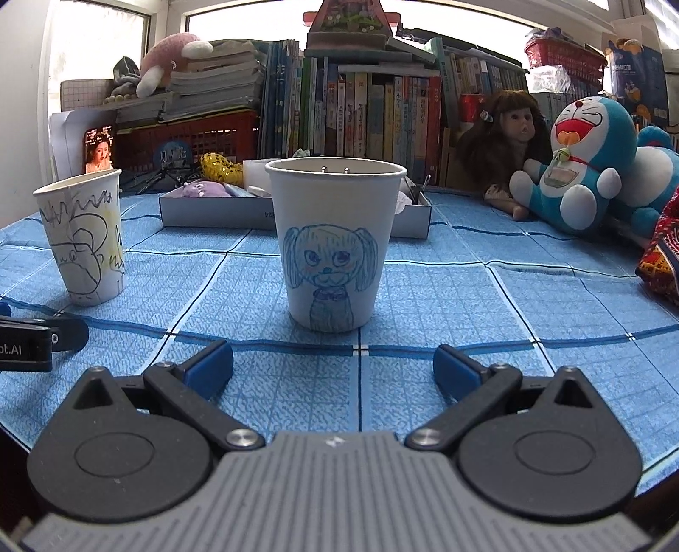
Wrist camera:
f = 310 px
3D distance between the books near (361,110) and the brown-haired doll near (504,144): 28.7 centimetres
the Doraemon plush near (589,156) camera range: 32.2 centimetres
depth of the brown-haired doll near (504,144): 47.0 centimetres
the spot at (509,29) camera range: 58.4 centimetres
camera-to-spot at (247,57) distance: 51.6 centimetres
farther from viewpoint the blue girl drawing near (335,241) vs the books near (361,110): The books
proximity winner the spot at (258,409) vs the spot at (581,247): The spot at (258,409)
camera-to-spot at (486,220) distance: 40.3 centimetres
